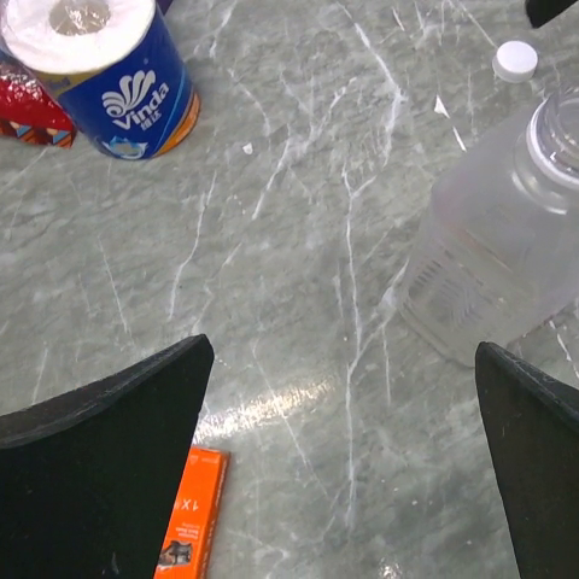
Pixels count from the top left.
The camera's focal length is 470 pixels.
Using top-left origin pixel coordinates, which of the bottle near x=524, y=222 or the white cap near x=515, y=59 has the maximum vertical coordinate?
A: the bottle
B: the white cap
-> A
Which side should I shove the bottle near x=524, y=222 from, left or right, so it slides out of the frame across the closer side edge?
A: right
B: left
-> B
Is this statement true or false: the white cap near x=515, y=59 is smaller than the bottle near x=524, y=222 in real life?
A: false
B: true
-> B
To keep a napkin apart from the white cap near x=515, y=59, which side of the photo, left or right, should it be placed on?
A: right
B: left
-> B
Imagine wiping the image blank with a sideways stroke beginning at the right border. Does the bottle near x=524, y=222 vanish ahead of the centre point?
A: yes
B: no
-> A
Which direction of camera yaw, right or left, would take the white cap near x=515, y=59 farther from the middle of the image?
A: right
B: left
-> B
